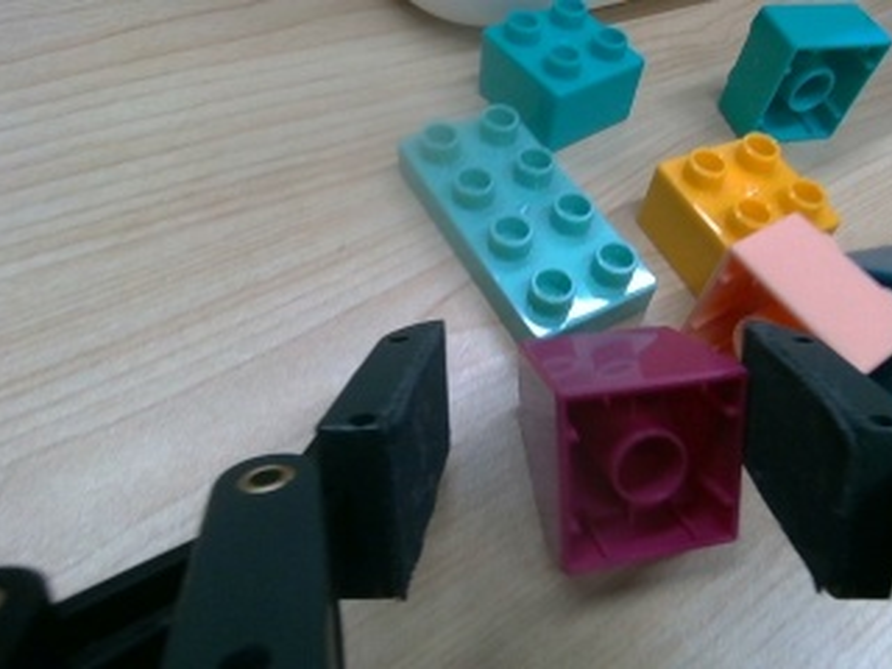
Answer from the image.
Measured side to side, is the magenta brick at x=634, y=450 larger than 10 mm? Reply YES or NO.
YES

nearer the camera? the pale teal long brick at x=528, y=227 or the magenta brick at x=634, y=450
the magenta brick

